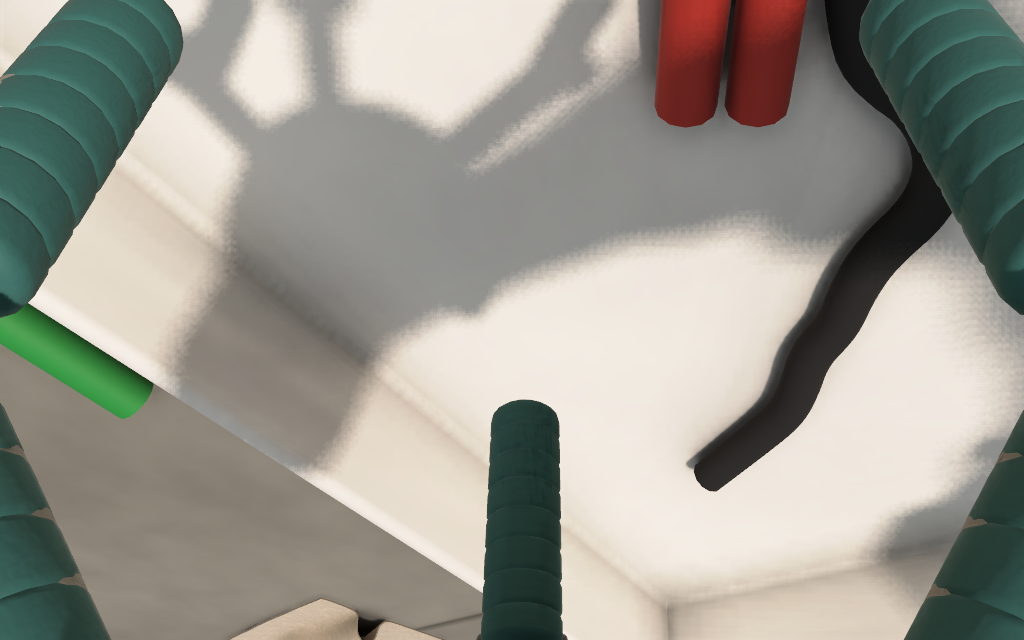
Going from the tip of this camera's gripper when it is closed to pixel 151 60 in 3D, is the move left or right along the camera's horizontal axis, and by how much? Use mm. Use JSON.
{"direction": "left", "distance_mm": 45}

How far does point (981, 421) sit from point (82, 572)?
1.768 ft

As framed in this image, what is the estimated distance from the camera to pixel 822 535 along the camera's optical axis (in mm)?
449

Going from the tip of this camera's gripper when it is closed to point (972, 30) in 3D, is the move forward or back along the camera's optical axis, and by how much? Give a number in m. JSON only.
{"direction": "back", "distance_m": 0.040}

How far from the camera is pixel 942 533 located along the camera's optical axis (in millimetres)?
442

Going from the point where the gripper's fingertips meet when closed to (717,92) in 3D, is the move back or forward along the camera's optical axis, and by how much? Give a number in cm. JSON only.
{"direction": "forward", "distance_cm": 10.4}

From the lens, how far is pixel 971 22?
3.50 inches

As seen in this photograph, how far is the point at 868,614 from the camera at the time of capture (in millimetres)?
450

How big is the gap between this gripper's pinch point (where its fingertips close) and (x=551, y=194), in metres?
0.15

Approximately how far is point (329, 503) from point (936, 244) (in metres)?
0.33

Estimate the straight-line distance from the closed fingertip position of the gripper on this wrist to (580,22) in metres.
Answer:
0.12

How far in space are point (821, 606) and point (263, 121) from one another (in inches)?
15.53

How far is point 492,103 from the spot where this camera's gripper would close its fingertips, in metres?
0.13

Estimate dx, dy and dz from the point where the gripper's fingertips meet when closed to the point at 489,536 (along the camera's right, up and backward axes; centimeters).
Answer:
(-0.5, -5.9, -2.1)

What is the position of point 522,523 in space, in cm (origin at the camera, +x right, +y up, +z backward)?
(0.2, -3.6, -14.7)

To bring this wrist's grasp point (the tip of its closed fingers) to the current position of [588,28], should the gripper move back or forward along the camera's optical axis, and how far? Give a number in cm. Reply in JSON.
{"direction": "forward", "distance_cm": 10.6}

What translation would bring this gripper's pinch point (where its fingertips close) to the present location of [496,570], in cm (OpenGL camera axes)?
(-0.4, -6.3, -1.6)

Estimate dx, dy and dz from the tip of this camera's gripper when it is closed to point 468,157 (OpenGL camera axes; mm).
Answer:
(-15, 33, -141)

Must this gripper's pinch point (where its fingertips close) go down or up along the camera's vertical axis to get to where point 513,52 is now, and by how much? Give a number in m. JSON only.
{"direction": "up", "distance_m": 0.058}

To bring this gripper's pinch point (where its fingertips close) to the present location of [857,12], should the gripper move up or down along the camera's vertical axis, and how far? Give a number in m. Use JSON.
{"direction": "up", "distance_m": 0.058}
